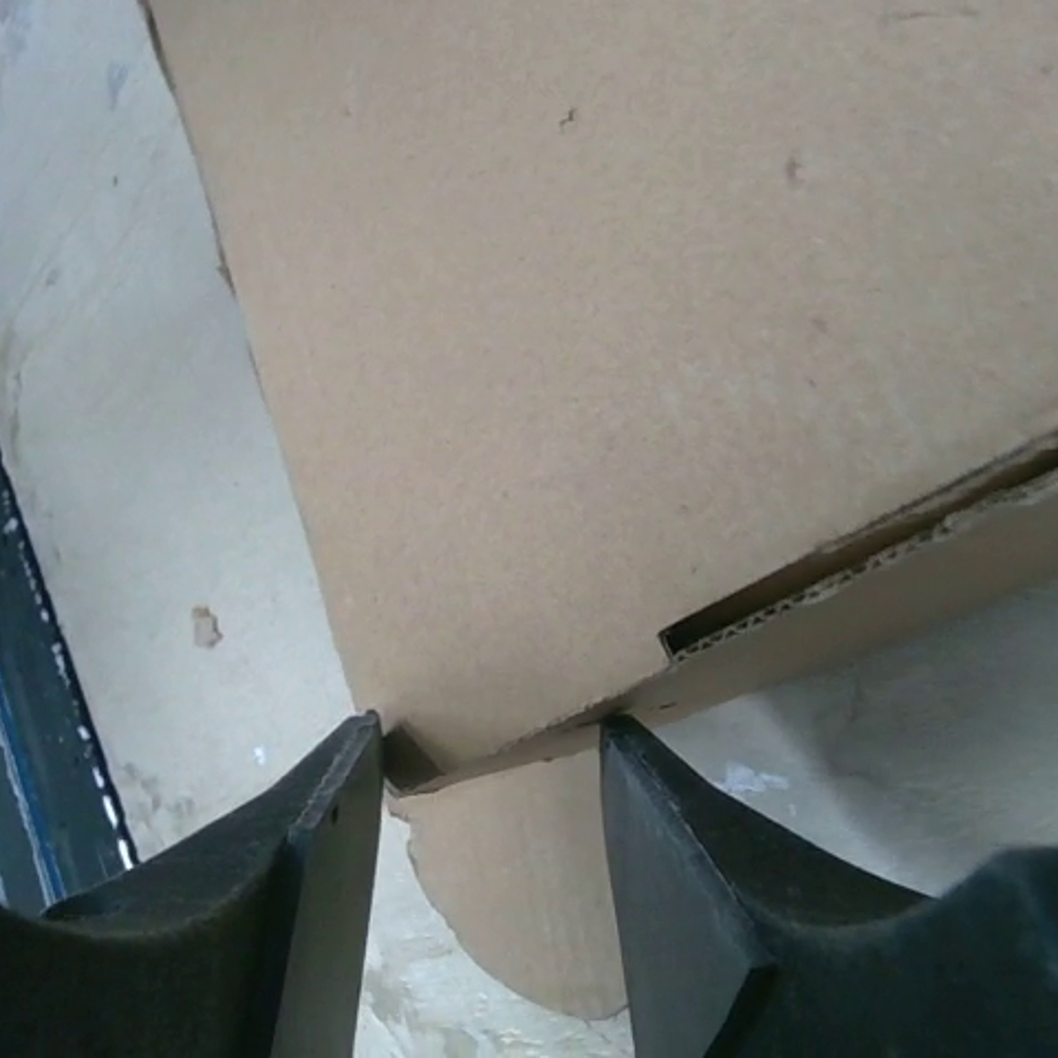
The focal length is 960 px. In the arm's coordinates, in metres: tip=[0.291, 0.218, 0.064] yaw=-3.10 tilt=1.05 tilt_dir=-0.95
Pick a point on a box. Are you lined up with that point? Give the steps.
Box: at (787, 307)
Spot straight below the gripper: (493, 711)
Gap right in the picture ≈ 0.054 m
Gap up in the picture ≈ 0.052 m
Picture right, in the arm's axes = (cos(yaw), sin(yaw)) = (cos(-3.10), sin(-3.10)) = (-0.999, -0.042)
Picture up, in the arm's axes = (-sin(yaw), cos(yaw)) = (0.042, -0.999)
Move = gap right · picture right + gap up · picture up = 0.054 · (-0.999, -0.042) + 0.052 · (0.042, -0.999) = (-0.052, -0.054) m
Target = tip + move = (0.291, 0.218) + (-0.052, -0.054) = (0.239, 0.164) m
Distance to move = √((-0.052)² + (-0.054)²) = 0.075 m
Lined up (within 0.02 m)? 0.075 ≥ 0.02, so no
